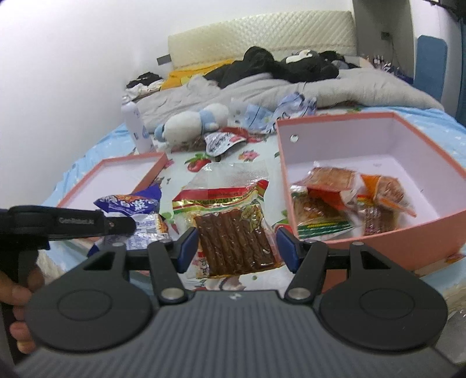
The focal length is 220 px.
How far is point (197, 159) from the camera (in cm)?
62.4
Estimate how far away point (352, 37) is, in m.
1.480
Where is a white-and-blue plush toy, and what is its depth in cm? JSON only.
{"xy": [185, 126], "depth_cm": 64.6}
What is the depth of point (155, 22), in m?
1.703
